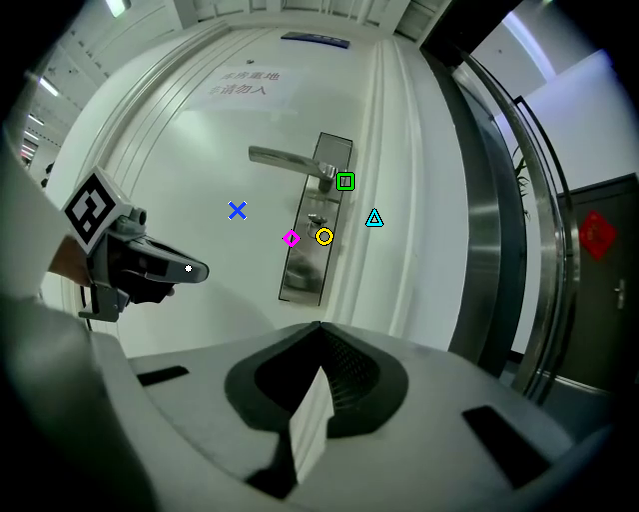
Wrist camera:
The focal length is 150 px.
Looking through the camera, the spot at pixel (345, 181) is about 10.4 inches away.
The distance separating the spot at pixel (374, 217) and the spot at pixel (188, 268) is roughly 10.9 inches.
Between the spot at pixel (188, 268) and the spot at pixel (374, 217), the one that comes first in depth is the spot at pixel (188, 268).
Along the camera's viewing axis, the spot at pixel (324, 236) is 9.9 inches out.
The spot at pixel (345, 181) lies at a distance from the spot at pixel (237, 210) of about 8.0 inches.
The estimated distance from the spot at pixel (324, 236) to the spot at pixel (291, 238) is 2.3 inches.
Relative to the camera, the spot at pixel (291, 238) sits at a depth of 10.0 inches.
